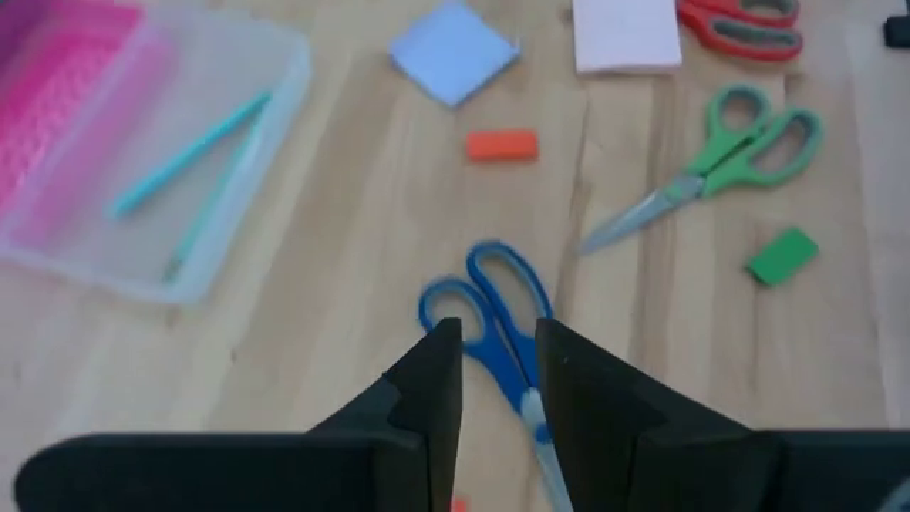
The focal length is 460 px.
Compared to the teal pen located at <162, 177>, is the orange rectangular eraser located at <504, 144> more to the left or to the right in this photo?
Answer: Right.
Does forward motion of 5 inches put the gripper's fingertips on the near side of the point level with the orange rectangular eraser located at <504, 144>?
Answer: Yes.
